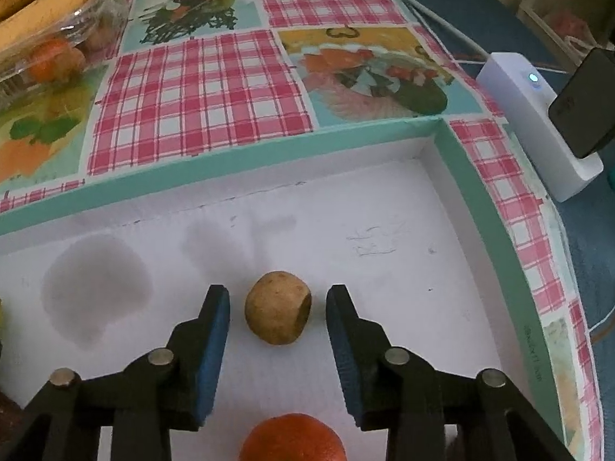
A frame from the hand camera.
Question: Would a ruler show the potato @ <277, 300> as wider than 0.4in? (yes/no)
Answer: Yes.

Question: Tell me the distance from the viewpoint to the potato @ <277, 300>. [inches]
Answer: 4.3

